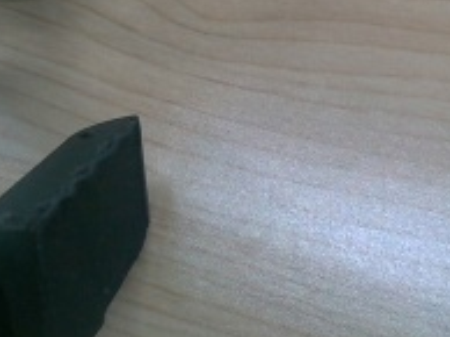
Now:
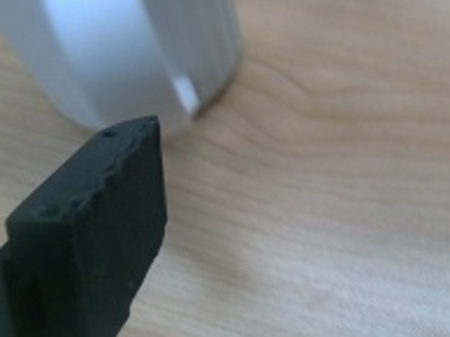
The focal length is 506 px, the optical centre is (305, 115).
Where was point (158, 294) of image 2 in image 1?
out of view
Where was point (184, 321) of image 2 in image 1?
hidden
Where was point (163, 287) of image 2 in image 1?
hidden
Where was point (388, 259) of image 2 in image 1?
[351, 192]
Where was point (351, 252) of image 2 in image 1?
[297, 180]
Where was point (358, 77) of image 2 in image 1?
out of view
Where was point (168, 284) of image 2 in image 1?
hidden
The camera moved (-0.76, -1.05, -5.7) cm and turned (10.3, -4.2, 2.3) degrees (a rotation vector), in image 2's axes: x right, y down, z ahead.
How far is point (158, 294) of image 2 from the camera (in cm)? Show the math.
Same point in image 1: out of view, so can't triangulate
Estimated depth ~ 15.7 cm
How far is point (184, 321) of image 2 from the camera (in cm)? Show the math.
Same point in image 1: hidden, so can't triangulate
Estimated depth ~ 15.1 cm
